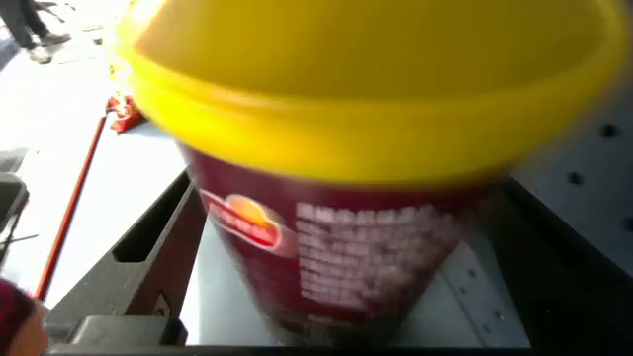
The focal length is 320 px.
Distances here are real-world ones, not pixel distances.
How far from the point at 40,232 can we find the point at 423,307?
33.4 centimetres

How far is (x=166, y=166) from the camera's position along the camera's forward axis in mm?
323

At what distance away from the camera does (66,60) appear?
2181 mm

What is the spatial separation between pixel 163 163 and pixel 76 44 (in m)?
2.729

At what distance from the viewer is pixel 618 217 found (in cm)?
12.4

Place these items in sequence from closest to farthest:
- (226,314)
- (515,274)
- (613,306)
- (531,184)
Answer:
(613,306) → (515,274) → (531,184) → (226,314)

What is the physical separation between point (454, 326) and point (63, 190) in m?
0.366

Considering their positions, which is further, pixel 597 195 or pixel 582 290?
pixel 597 195

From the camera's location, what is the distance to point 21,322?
12.6 centimetres

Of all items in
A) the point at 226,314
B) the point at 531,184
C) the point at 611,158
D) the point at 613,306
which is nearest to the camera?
the point at 613,306

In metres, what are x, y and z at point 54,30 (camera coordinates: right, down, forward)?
(-2.032, -1.152, 2.510)

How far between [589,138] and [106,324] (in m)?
0.170

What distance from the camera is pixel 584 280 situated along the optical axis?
71mm

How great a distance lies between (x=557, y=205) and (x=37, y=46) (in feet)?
10.709

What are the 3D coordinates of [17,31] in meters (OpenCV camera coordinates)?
(-2.097, -1.032, 2.271)

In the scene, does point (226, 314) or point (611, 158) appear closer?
point (611, 158)

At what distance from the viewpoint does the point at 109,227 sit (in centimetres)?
27.9

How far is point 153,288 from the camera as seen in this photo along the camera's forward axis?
0.079 meters

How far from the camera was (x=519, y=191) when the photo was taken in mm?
97

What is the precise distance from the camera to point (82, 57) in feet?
7.072

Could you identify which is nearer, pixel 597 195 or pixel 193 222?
pixel 193 222

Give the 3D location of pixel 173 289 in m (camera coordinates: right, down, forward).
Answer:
(-0.039, 0.031, 0.089)

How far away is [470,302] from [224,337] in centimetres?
16.0
